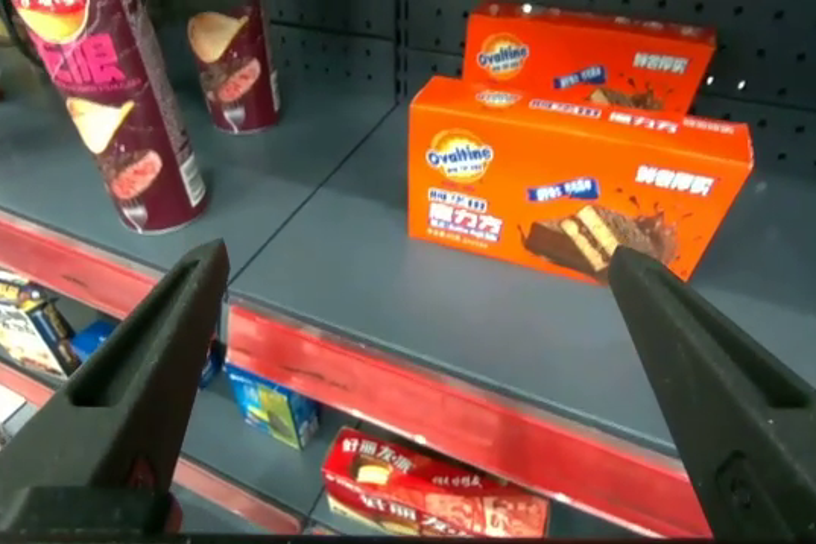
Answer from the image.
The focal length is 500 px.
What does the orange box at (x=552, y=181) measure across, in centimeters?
Roughly 10.6 centimeters
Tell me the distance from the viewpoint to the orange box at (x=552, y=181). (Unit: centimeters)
Roughly 28.9 centimeters
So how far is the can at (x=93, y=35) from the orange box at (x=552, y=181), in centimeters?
Roughly 26.7 centimeters
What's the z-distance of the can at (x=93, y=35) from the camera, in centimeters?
Roughly 27.0 centimeters
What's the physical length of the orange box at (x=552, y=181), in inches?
Roughly 7.0 inches
